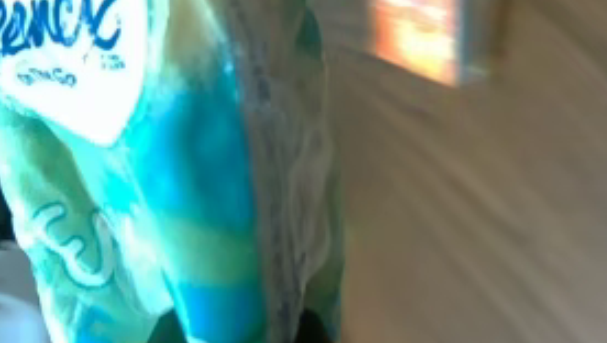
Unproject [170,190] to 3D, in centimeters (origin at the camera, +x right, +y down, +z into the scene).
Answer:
(-1.3, 0.2, 6.9)

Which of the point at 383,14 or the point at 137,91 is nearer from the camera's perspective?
the point at 137,91

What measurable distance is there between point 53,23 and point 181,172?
0.072ft

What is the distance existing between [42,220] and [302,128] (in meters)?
0.038

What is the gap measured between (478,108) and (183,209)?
0.891 feet

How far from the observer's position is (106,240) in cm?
9.1

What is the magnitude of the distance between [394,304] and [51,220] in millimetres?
337

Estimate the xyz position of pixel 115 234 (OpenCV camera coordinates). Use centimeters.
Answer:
(-2.4, 0.8, 9.0)

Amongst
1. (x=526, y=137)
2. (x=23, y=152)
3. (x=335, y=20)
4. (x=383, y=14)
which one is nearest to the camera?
(x=23, y=152)

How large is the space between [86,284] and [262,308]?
0.032 metres

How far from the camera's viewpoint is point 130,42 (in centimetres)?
6.8

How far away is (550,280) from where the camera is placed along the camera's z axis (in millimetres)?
300

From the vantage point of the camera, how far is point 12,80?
0.079 m

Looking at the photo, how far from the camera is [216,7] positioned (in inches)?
2.59

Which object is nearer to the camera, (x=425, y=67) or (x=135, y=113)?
(x=135, y=113)

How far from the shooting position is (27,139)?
0.089m

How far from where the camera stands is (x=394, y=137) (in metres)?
0.389

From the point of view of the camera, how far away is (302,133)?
3.18 inches

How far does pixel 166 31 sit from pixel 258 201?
0.019 meters

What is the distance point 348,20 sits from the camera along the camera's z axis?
1.363 ft

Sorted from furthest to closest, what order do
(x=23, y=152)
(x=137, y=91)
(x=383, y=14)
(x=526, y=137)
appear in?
1. (x=383, y=14)
2. (x=526, y=137)
3. (x=23, y=152)
4. (x=137, y=91)

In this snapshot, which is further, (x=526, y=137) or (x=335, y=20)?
(x=335, y=20)

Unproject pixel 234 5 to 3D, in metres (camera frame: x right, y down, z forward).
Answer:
(-0.007, -0.016, 0.067)
